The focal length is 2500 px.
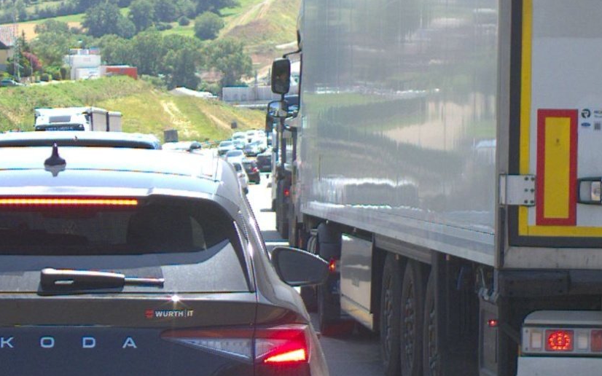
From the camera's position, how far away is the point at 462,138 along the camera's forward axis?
14.3m

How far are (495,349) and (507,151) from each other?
197cm

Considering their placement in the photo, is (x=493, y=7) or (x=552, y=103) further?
(x=493, y=7)

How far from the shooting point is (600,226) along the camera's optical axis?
38.6 ft

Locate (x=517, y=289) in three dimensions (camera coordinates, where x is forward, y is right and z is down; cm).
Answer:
(1389, 120, 56)

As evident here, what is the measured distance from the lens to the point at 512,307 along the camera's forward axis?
47.4 feet

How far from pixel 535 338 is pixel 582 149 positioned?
91 centimetres

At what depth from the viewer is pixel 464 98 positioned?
14.4 m

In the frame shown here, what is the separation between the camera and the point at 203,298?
7.34 meters

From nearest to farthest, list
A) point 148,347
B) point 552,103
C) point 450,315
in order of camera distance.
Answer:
point 148,347 < point 552,103 < point 450,315

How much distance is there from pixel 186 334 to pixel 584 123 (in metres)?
4.88

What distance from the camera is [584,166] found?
11738mm

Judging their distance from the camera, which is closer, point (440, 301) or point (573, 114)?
point (573, 114)

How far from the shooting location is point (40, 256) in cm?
728

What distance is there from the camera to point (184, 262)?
738 cm

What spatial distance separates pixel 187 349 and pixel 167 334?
3.3 inches

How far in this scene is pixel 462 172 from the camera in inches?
570

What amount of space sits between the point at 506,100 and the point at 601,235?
1.21 m

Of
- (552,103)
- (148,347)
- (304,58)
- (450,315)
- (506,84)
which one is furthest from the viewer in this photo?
(304,58)

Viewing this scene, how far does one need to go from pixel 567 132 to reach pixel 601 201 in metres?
0.36

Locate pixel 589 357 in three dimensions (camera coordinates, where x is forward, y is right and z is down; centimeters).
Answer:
(1191, 137, 80)

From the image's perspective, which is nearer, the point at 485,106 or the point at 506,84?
the point at 485,106

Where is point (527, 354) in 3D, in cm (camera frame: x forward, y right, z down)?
(1231, 110, 81)
